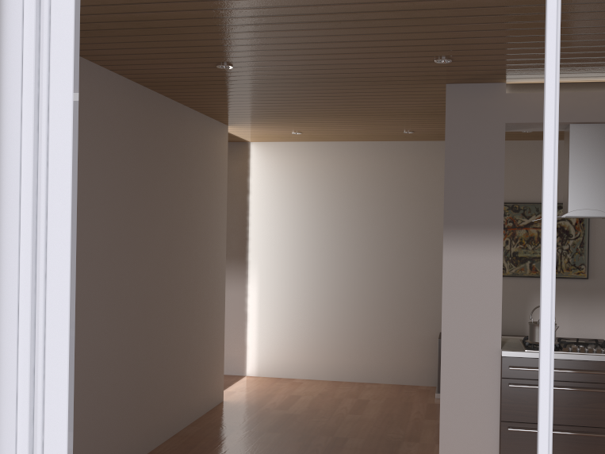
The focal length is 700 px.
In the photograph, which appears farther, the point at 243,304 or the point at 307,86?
the point at 243,304

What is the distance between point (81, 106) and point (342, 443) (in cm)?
320

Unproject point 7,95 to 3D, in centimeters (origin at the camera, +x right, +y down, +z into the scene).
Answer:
(-66, -29, 161)

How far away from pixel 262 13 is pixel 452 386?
2.79 metres

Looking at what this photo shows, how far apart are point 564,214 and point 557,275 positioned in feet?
9.62

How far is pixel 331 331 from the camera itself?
792 cm

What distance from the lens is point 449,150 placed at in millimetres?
4774

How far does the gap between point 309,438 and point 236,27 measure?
3456mm

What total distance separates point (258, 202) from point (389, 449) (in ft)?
11.8

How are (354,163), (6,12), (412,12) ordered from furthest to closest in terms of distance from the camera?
(354,163)
(412,12)
(6,12)

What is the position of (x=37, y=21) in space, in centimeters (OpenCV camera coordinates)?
(-59, -46, 162)

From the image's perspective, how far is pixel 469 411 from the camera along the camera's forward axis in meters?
4.72

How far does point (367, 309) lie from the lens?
7838 millimetres

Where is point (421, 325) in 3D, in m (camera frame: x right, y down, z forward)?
(1.31, 1.08, 7.70)

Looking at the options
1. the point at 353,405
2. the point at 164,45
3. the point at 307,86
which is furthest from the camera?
the point at 353,405

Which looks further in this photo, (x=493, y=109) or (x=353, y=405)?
(x=353, y=405)

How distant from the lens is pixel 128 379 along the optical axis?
196 inches

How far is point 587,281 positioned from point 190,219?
422 cm

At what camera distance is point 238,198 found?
8.19 metres

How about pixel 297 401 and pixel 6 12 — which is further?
pixel 297 401

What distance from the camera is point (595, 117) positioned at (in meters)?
4.56

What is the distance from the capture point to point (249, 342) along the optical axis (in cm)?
814

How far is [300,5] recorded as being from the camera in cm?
321
